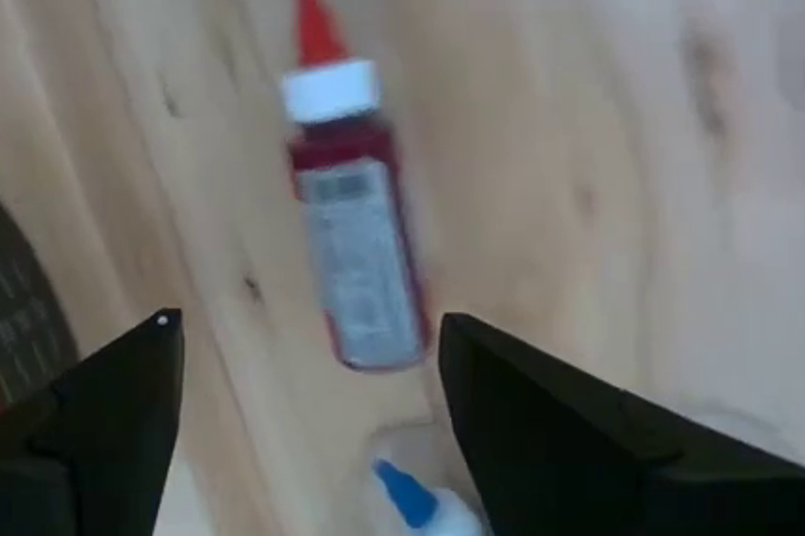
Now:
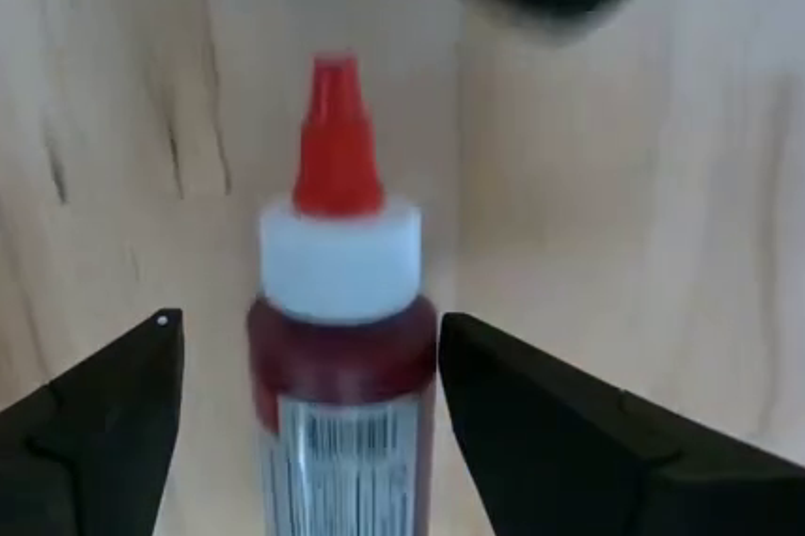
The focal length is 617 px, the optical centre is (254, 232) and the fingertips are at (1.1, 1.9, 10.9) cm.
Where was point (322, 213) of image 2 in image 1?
[305, 63]
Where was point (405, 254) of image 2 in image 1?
[362, 75]
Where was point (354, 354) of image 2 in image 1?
[342, 134]
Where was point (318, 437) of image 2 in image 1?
[325, 192]
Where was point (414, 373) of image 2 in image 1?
[375, 147]
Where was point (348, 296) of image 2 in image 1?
[334, 102]
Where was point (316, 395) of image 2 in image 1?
[321, 167]
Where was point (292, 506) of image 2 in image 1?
[326, 250]
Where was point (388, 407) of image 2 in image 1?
[367, 168]
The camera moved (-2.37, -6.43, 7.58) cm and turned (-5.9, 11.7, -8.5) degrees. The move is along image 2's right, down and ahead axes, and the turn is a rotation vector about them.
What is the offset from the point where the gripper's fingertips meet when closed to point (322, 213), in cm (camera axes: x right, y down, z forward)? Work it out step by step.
Same point in image 1: (305, 63)
Lens distortion: small
Corrected for the turn = (305, 63) rotated by (5.9, -11.7, 8.5) degrees = (209, -7)
Shift in y = -7 - 213 = -220 px
Pixels from centre = -7 - 232 = -239 px
Depth = (focal length * move down - pixels from centre * move ahead) / shift = (617 * (-6.43) - (-239) * 7.58) / (-220) = (-3967.31 - (-1811.62)) / (-220) = -2155.69 / (-220) = 9.8 cm
Right of the camera = (x - centre x) * depth / focal length = (322 - 254) * 9.8 / 617 = 1.1 cm
Down from the camera = (y - centre y) * depth / focal length = (213 - 232) * 9.8 / 617 = -0.3 cm
From the fingertips = (right, down, depth) - fingertips = (1.1, -0.3, 9.8) - (1.1, 1.9, 10.9) = (0.0, -2.2, -1.1) cm
Is that point where the fingertips would close? no
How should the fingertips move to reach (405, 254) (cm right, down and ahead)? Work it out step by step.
Same point in image 1: (362, 75)
Lens distortion: small
Corrected for the turn = (362, 75) rotated by (5.9, -11.7, 8.5) degrees = (264, 18)
Shift in y = 18 - 254 = -236 px
Pixels from centre = 18 - 232 = -214 px
Depth = (focal length * move down - pixels from centre * move ahead) / shift = (617 * (-6.43) - (-214) * 7.58) / (-236) = (-3967.31 - (-1622.12)) / (-236) = -2345.19 / (-236) = 9.9 cm
Right of the camera = (x - centre x) * depth / focal length = (405 - 254) * 9.9 / 617 = 2.4 cm
Down from the camera = (y - centre y) * depth / focal length = (254 - 232) * 9.9 / 617 = 0.4 cm
From the fingertips = (right, down, depth) - fingertips = (2.4, 0.4, 9.9) - (1.1, 1.9, 10.9) = (1.3, -1.5, -1.0) cm
Is that point where the fingertips would close? maybe
